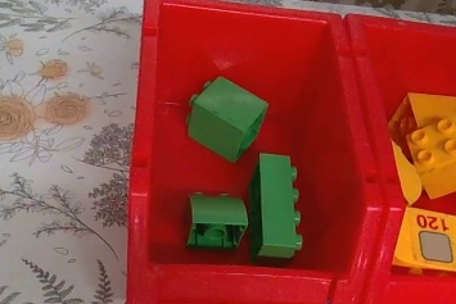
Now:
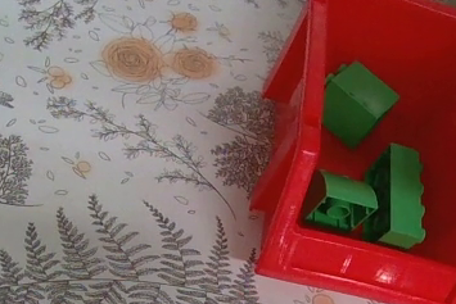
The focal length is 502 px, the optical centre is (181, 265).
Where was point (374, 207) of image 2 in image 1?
[245, 223]
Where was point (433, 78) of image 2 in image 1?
[298, 79]
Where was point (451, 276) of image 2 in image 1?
[324, 282]
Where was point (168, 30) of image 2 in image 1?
[39, 81]
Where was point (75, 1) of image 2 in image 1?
out of view
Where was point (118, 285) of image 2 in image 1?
out of view
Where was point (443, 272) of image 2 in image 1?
[314, 279]
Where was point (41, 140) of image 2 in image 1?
out of view
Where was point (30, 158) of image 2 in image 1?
out of view
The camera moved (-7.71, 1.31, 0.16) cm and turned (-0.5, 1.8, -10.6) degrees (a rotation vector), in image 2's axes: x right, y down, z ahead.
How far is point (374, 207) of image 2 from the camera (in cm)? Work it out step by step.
In image 1: (245, 223)
Lens distortion: small
Without the rotation = (245, 223) rotated by (0.5, -1.8, 10.6) degrees = (236, 230)
Shift in x = 236 - 374 = -138 px
Pixels from centre = 236 - 181 = 55 px
Depth = (focal length * move right - pixels from centre * move ahead) / shift = (502 * (-7.71) - 55 * 0.16) / (-138) = (-3870.42 - 8.8) / (-138) = -3879.22 / (-138) = 28.1 cm
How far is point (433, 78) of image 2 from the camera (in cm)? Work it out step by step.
In image 1: (298, 79)
Lens distortion: small
Without the rotation = (298, 79) rotated by (0.5, -1.8, 10.6) degrees = (314, 99)
Shift in x = 314 - 433 = -119 px
Pixels from centre = 314 - 181 = 133 px
Depth = (focal length * move right - pixels from centre * move ahead) / shift = (502 * (-7.71) - 133 * 0.16) / (-119) = (-3870.42 - 21.28) / (-119) = -3891.7 / (-119) = 32.7 cm
